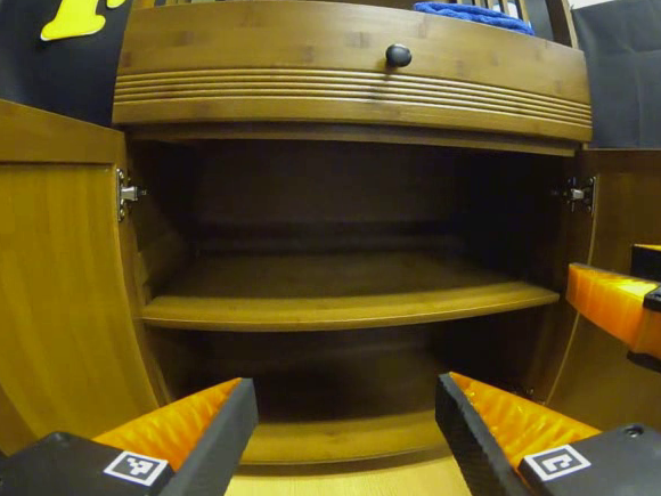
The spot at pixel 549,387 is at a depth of 447 mm.
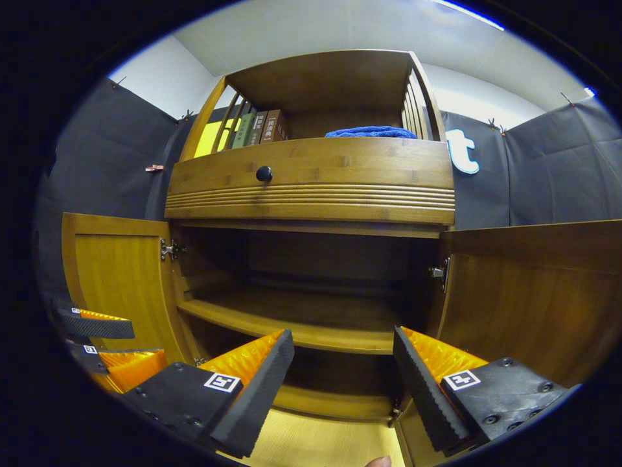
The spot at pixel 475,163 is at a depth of 255 mm.
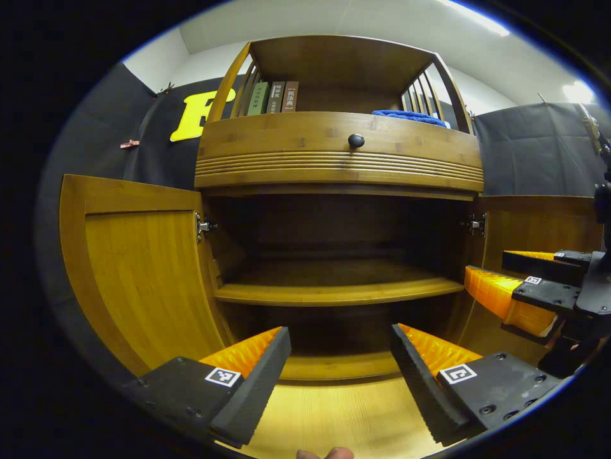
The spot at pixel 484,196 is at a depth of 270 mm.
